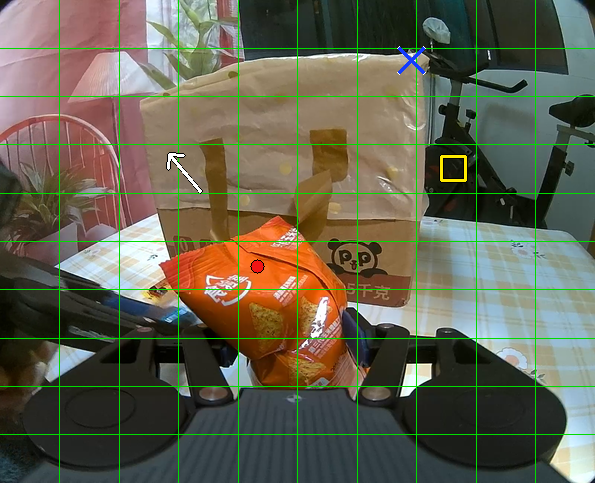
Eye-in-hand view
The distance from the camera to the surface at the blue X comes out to 6 inches.
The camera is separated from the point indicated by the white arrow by 10 inches.
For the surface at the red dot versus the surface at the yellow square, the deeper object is the surface at the yellow square.
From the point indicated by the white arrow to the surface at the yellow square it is 49 inches.
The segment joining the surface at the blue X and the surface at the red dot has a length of 7 inches.
